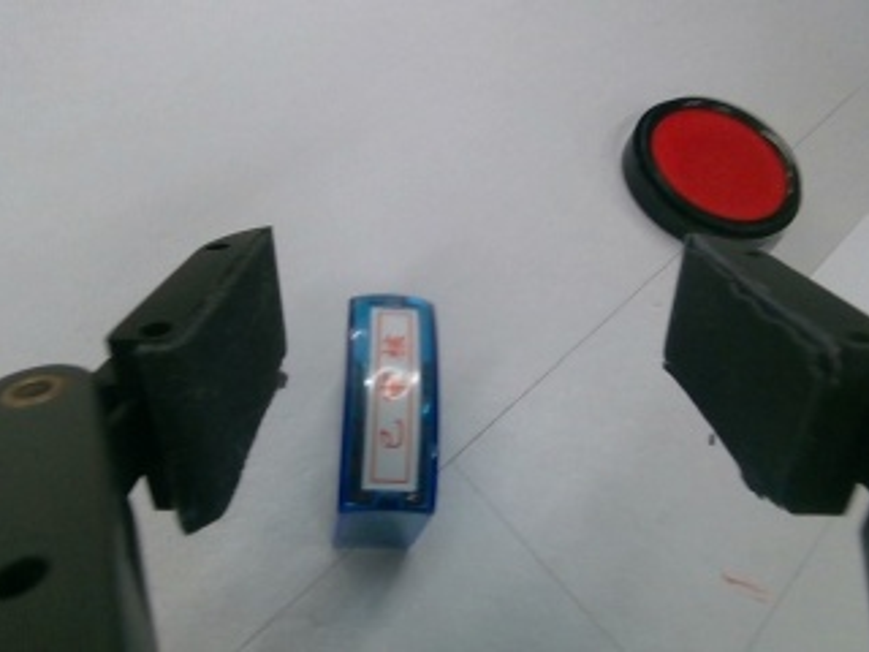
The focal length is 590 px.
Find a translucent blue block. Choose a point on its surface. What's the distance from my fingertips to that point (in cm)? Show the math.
Where the fingertips would meet: at (463, 300), depth ≈ 10.8 cm
Translucent blue block: at (386, 495), depth ≈ 11.3 cm
Forward = object depth - fingertip depth = 11.3 - 10.8 = 0.5 cm
Right of the fingertips ≈ -1.4 cm
Down from the fingertips ≈ 3.7 cm
Distance = √(forward² + right² + down²) = √(0.5² + (-1.4)² + 3.7²) = 4.0 cm
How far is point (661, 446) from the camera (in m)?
0.183
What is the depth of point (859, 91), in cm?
28.2
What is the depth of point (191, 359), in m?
0.076
